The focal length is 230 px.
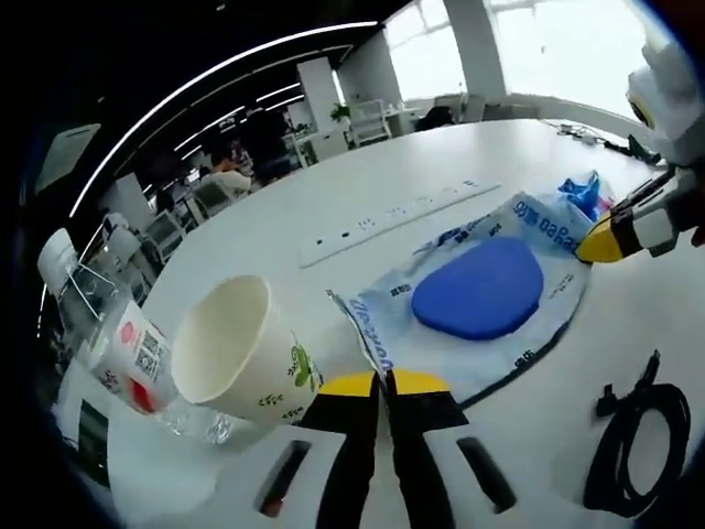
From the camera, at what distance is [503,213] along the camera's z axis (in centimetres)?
19.3

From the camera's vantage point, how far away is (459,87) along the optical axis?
2203 millimetres

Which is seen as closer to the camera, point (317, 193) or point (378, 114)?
point (317, 193)

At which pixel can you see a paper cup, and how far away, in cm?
(237, 348), 11.1 cm

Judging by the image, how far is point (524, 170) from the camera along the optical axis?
31.7 cm

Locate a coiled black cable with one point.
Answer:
(639, 441)

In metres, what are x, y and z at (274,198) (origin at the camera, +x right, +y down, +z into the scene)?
(-0.252, -0.183, 0.525)

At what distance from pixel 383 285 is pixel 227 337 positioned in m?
0.118

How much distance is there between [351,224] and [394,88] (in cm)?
451.6

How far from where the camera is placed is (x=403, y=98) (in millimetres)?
3324

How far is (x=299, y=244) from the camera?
29.7 centimetres

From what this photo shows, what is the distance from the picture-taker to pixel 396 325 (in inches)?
6.03

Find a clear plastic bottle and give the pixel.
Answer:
(132, 364)

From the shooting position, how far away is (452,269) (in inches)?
6.79

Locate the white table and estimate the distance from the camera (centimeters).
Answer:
[364, 182], 41.8 centimeters

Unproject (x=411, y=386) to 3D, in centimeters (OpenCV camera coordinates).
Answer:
(1.5, 4.8, 8.9)

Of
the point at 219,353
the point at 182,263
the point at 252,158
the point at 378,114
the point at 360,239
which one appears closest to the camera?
the point at 219,353

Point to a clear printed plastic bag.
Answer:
(518, 226)

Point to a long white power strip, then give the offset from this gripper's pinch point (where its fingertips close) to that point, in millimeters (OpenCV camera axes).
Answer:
[397,218], offset (29, -115, 154)

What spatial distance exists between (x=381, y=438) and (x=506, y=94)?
290.1cm

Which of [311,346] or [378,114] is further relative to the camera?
[378,114]

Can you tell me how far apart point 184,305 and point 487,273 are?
39.8 cm

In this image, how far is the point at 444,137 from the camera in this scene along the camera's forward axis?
0.621 m
